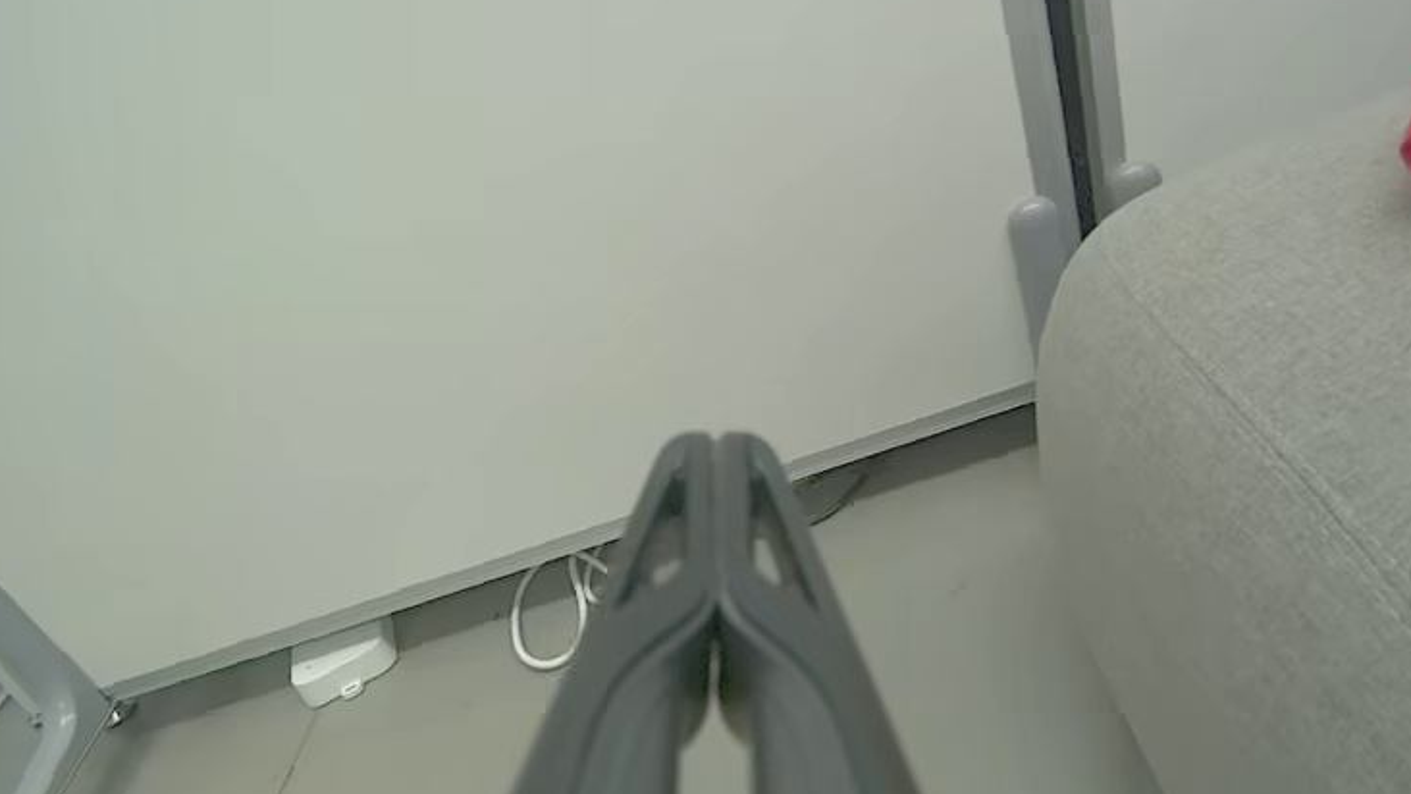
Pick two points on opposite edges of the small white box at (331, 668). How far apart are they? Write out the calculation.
Real size ≈ 9.8 cm
Endpoints: (291, 681), (396, 648)
Size in pixels = √((396 − 291)² + (681 − 648)²) = 110 px
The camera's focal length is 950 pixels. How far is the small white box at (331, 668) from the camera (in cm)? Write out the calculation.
Distance from the camera = focal length × real size ÷ size in pixels = 950 × 9.8 ÷ 110 = 84.6 cm
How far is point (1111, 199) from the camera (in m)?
0.720
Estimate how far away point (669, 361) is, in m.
0.753
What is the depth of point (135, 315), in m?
0.696
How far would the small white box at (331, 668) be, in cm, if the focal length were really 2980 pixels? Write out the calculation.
Distance from the camera = focal length × real size ÷ size in pixels = 2980 × 9.8 ÷ 110 = 265.5 cm
